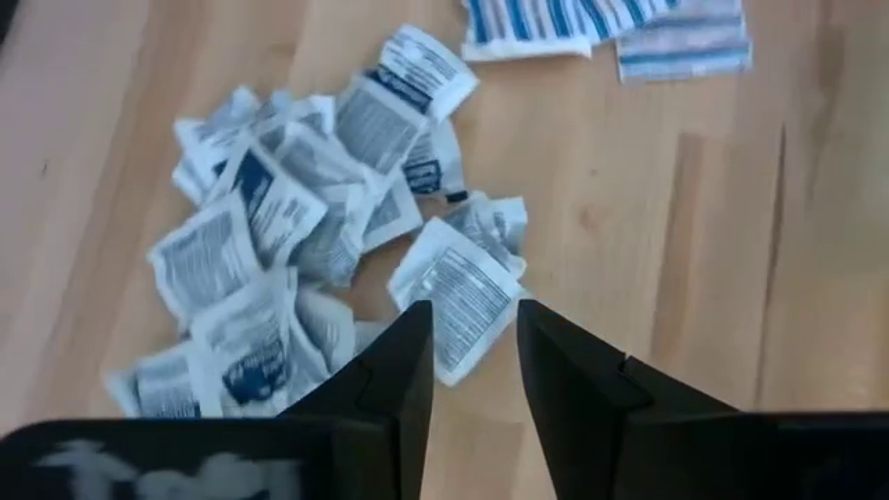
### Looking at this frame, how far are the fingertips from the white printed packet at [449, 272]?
6.5 centimetres

